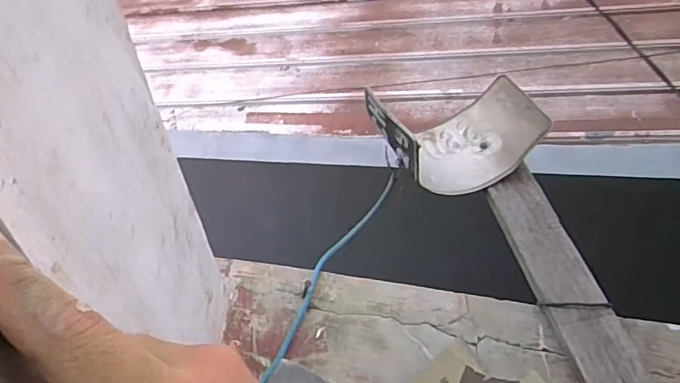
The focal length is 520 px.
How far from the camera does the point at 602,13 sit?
215.3cm

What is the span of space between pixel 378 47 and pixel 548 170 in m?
1.02

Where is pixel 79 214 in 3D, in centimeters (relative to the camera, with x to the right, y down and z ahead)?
(-12.1, 1.0, 23.7)

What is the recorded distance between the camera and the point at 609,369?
0.48 meters

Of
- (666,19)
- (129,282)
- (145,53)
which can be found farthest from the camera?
(145,53)

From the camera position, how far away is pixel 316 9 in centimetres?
263.7

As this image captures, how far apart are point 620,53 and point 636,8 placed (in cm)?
33.5

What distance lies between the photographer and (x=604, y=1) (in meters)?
2.22

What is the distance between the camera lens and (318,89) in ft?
7.32

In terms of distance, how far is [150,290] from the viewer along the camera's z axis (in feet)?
1.08

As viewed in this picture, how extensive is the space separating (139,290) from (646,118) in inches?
76.38

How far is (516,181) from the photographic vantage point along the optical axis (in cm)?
59.8

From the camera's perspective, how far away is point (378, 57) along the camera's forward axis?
7.646 feet

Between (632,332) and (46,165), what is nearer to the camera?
(46,165)

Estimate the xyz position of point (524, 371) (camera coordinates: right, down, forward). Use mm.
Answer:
(167, 163, 485)

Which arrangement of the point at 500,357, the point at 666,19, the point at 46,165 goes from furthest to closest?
the point at 666,19, the point at 500,357, the point at 46,165

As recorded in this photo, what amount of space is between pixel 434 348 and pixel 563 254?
17.5 centimetres

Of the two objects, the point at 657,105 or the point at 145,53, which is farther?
the point at 145,53

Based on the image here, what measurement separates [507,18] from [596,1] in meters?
0.37

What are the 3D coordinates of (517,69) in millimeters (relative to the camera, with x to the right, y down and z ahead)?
(741, -513, 2161)

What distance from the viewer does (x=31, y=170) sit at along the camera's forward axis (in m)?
0.20

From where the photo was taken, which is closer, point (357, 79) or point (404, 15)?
point (357, 79)

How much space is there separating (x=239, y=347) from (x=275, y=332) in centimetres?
3.6
